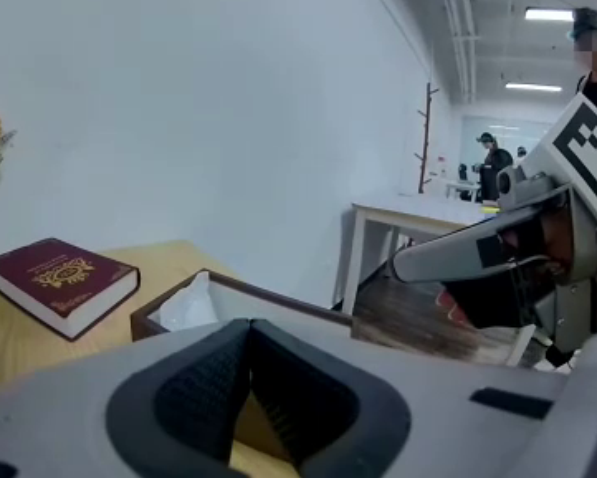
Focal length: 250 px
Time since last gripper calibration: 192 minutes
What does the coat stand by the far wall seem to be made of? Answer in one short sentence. It seems to be made of brown wood.
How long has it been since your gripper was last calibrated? 192 minutes
camera to the spot at (108, 172) distance pls
Measure in cm. No need to be exact. About 40 centimetres.
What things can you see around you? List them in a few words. Book, open box, tables, coat stand, robot arm, people
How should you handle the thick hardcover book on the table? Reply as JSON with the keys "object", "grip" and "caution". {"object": "hardcover book", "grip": "hold it firmly across the spine and both covers", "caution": "keep it closed and avoid bending the pages or scraping the cover"}
16 centimetres — is the spot at (121, 270) closer than that to the camera? No.
